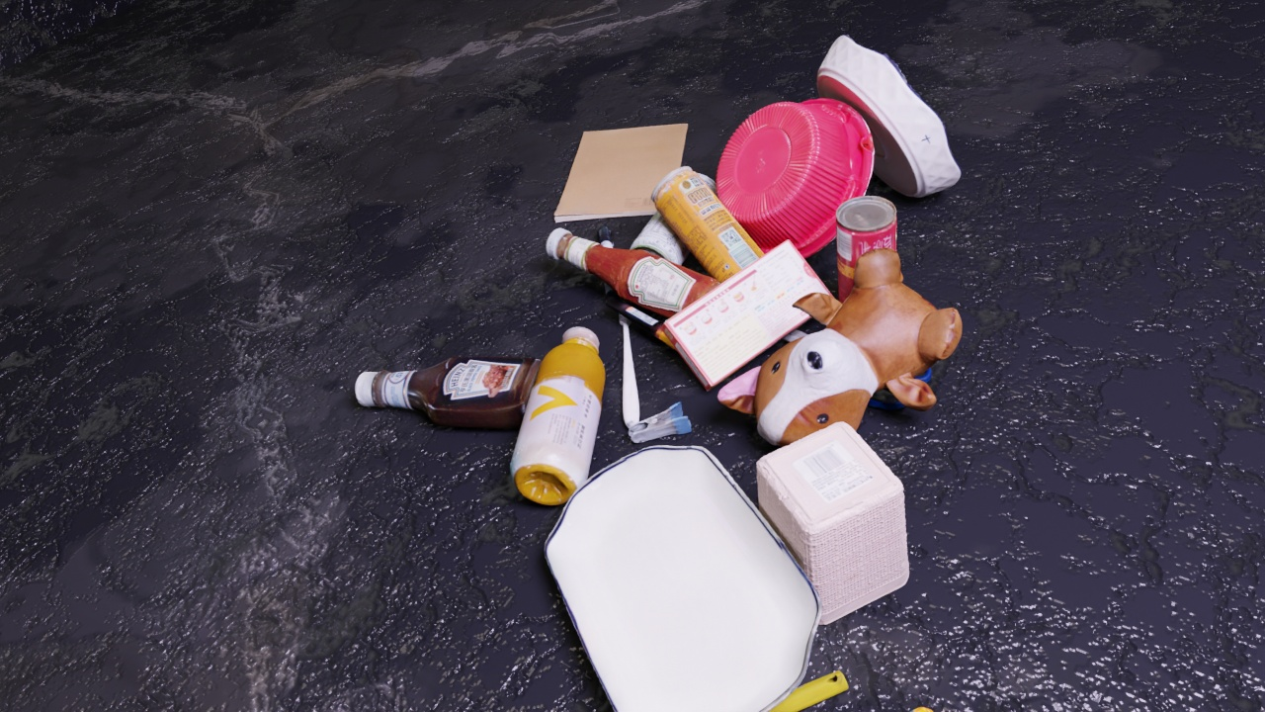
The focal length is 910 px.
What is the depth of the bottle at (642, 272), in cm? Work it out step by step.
Edge pixels: (547, 237), (698, 299)
True size ≈ 17.2 cm
Apparent size = sqrt((698 - 547)^2 + (299 - 237)^2) = 163 px
Depth = focal length * true size / apparent size = 910 * 17.2 / 163 = 96.0 cm
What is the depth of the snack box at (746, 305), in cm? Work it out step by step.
Edge pixels: (681, 356), (810, 265)
True size ≈ 15.3 cm
Apparent size = sqrt((810 - 681)^2 + (356 - 265)^2) = 158 px
Depth = focal length * true size / apparent size = 910 * 15.3 / 158 = 88.1 cm
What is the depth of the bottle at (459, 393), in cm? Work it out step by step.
Edge pixels: (354, 391), (530, 393)
True size ≈ 17.6 cm
Apparent size = sqrt((530 - 354)^2 + (393 - 391)^2) = 176 px
Depth = focal length * true size / apparent size = 910 * 17.6 / 176 = 91.0 cm
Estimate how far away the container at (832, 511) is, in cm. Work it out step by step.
Edge pixels: (800, 438), (879, 598)
True size ≈ 13.1 cm
Apparent size = sqrt((879 - 800)^2 + (598 - 438)^2) = 178 px
Depth = focal length * true size / apparent size = 910 * 13.1 / 178 = 67.0 cm
